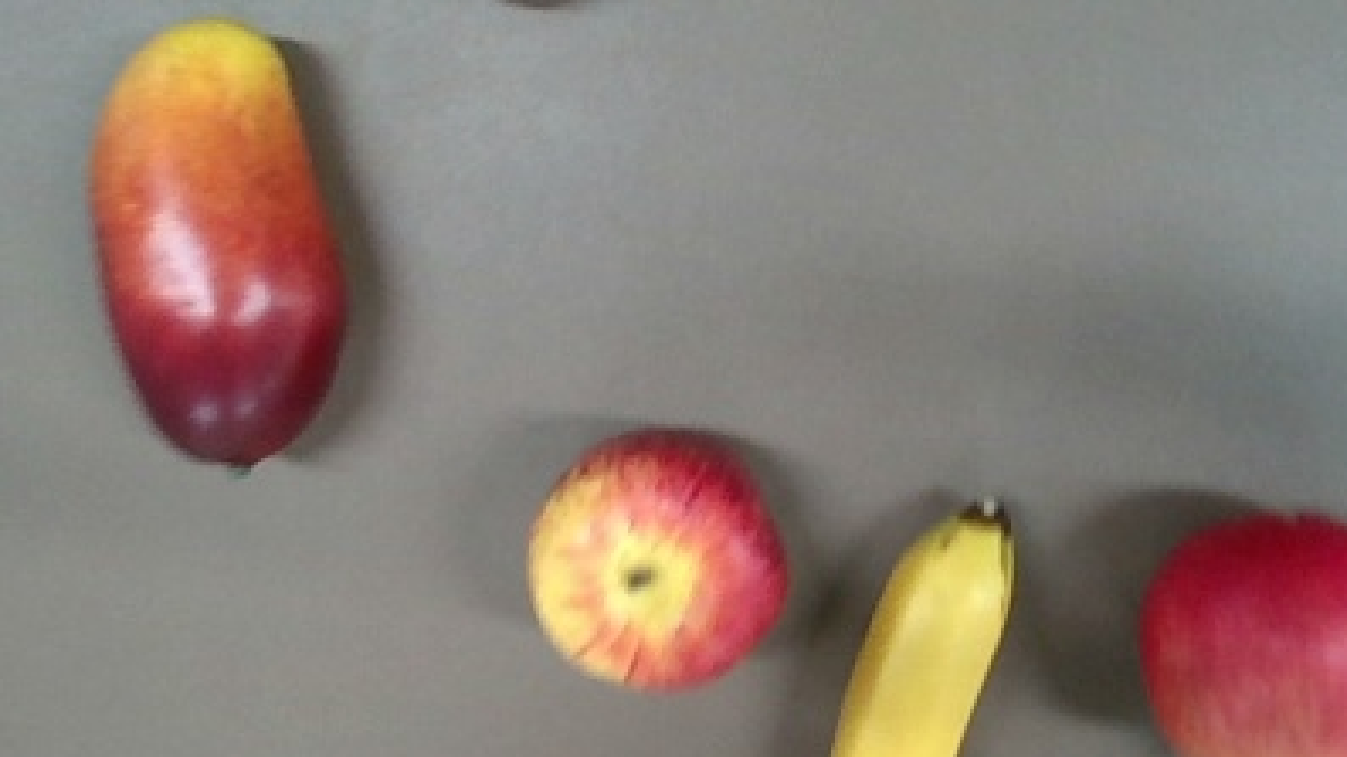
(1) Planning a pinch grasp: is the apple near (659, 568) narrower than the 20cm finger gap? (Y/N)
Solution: Y
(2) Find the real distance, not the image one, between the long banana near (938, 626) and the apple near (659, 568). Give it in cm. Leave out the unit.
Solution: 8.7
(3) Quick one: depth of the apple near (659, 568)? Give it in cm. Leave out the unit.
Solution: 35.2
